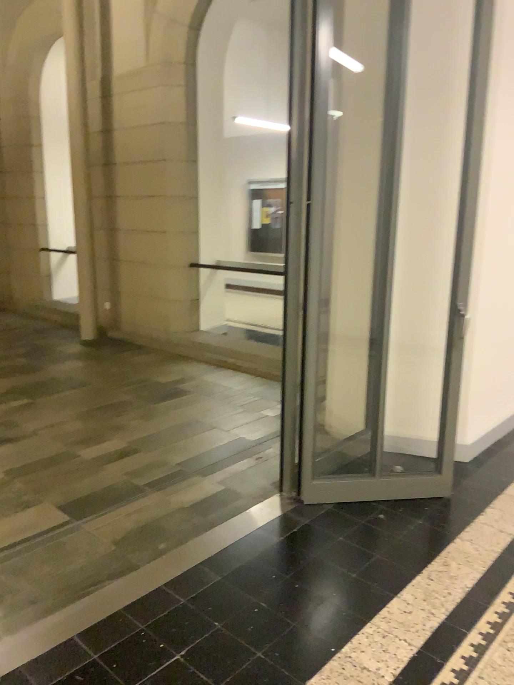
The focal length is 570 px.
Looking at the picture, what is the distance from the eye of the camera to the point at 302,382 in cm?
287

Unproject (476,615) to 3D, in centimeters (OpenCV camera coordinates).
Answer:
(84, 107, 217)

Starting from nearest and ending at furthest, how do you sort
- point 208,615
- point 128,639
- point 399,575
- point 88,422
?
1. point 128,639
2. point 208,615
3. point 399,575
4. point 88,422

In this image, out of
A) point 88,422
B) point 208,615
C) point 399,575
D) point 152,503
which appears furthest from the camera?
point 88,422

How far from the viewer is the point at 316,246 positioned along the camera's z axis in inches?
108

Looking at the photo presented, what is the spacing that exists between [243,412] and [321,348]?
1.69m

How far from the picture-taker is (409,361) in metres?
3.59

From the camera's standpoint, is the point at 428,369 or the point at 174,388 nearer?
the point at 428,369

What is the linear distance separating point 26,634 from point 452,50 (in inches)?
136

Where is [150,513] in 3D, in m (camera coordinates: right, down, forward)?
(-0.54, 0.91, 2.88)

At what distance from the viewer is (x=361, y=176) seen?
3.57 m

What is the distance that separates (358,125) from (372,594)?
2.61 meters

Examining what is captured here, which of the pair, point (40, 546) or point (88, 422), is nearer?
point (40, 546)

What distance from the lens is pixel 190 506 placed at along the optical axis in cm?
297

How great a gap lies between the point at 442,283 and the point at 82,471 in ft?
7.91

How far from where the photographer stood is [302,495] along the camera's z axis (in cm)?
296

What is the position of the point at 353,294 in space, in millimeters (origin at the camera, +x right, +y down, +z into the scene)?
(632, -263, 3693)

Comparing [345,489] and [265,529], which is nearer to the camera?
[265,529]

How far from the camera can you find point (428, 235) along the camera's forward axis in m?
3.40

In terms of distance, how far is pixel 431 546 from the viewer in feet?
8.65

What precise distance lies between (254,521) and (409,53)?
2705 mm

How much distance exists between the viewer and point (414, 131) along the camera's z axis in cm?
329

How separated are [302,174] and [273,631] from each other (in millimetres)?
1925
